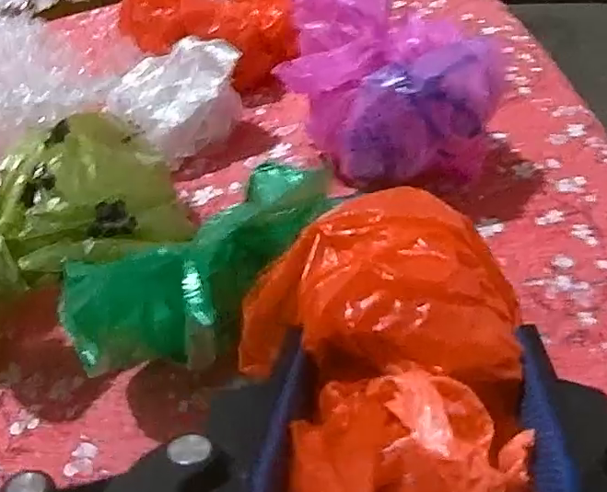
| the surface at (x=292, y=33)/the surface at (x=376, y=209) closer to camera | The surface at (x=376, y=209). |
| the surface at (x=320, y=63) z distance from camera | 20.4 centimeters. |
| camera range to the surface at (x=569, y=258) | 17.8 centimeters. |
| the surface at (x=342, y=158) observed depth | 20.9 centimeters. |
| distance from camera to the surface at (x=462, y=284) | 10.9 centimeters. |
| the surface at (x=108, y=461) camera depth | 15.1 centimeters. |
